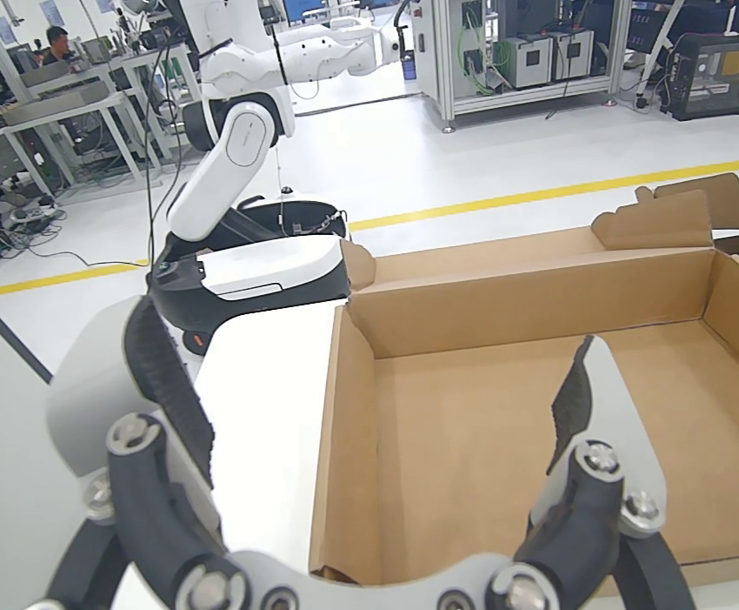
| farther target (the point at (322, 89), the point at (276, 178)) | The point at (322, 89). |
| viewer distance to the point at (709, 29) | 246 cm. |
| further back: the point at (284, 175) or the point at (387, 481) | The point at (284, 175). |
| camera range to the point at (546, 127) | 274 cm. |
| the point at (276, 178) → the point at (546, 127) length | 184 cm. |
